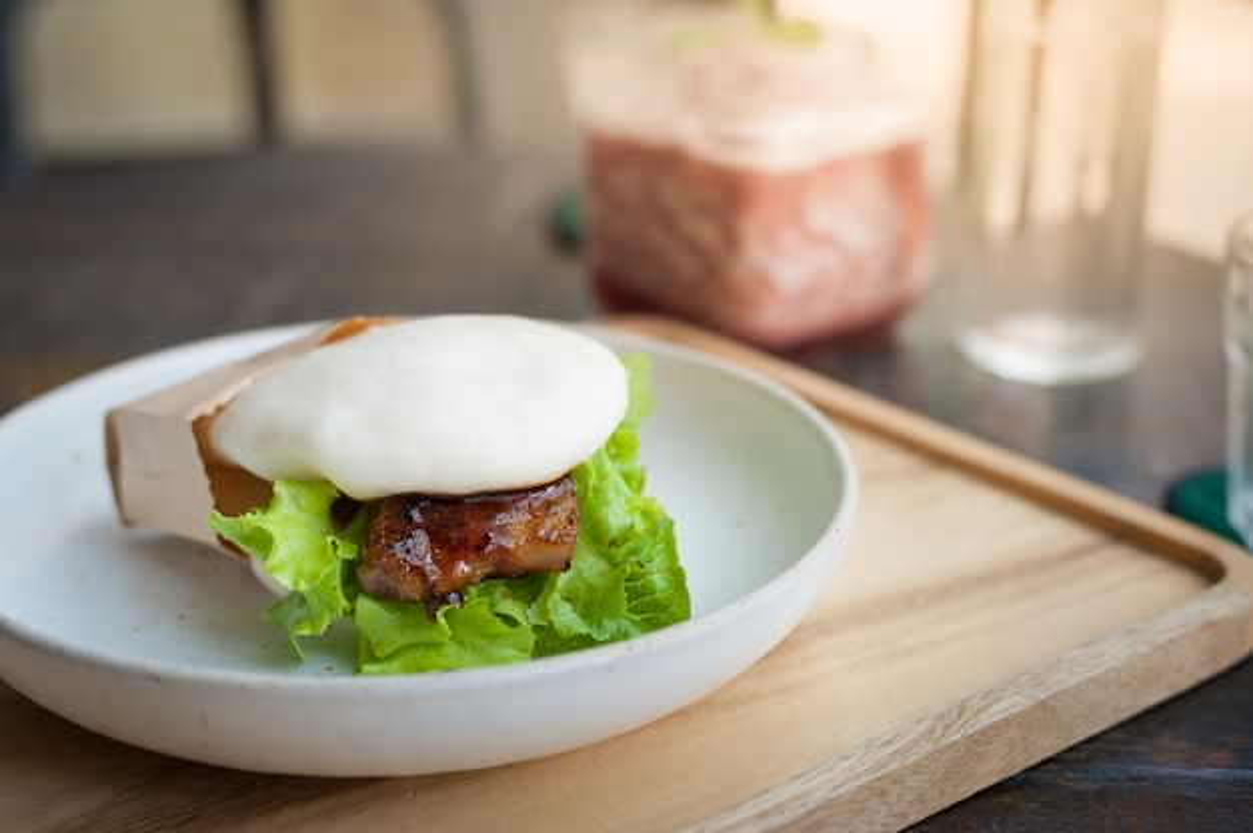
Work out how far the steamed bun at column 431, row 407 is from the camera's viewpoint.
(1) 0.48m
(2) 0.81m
(1) 0.48m
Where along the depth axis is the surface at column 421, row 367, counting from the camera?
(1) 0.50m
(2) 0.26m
(1) 0.50m
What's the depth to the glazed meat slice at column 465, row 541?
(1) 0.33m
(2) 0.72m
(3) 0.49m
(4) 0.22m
(3) 0.49m
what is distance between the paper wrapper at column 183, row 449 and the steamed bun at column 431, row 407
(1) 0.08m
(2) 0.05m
(1) 0.08m
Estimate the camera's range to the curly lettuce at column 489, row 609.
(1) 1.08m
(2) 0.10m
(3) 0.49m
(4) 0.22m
(3) 0.49m
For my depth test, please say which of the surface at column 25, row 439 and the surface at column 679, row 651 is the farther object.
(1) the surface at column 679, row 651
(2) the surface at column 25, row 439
(2) the surface at column 25, row 439
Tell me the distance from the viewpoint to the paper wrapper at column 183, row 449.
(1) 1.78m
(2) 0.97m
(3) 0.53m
(3) 0.53m
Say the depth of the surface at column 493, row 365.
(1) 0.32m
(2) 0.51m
(2) 0.51m
